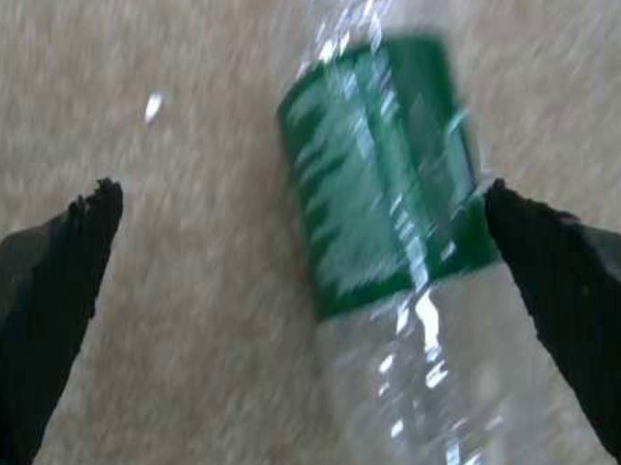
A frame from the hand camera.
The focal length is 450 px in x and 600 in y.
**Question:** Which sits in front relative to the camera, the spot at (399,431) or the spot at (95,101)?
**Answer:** The spot at (399,431)

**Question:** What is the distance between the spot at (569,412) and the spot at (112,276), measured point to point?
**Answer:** 17.8 centimetres

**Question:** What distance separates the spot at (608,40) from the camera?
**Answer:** 23.9 centimetres

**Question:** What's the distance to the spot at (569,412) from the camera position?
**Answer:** 18.9 centimetres

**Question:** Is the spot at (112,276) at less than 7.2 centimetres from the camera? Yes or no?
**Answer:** No

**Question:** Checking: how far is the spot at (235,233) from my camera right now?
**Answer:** 16.6 centimetres

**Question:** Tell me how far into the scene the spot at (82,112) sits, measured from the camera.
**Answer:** 15.9 centimetres

